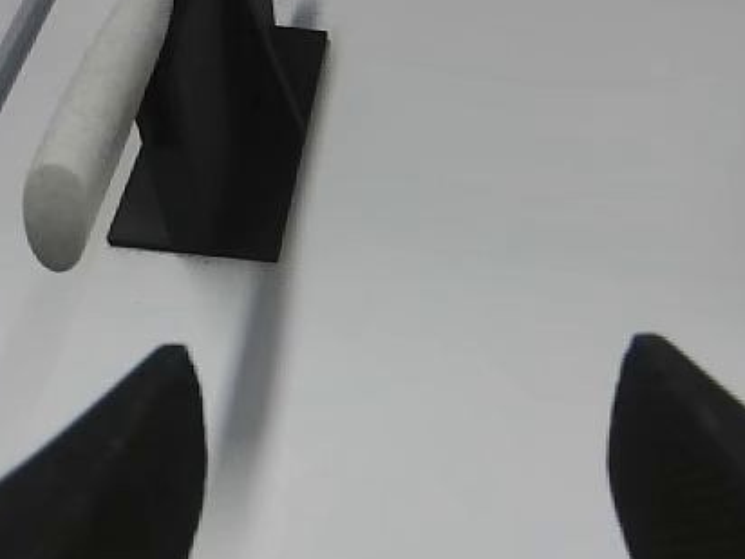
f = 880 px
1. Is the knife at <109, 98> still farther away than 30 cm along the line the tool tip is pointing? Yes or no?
no
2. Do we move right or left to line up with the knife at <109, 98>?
My answer: left.
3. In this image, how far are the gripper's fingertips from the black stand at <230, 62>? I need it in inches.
Looks like 12.2 in.
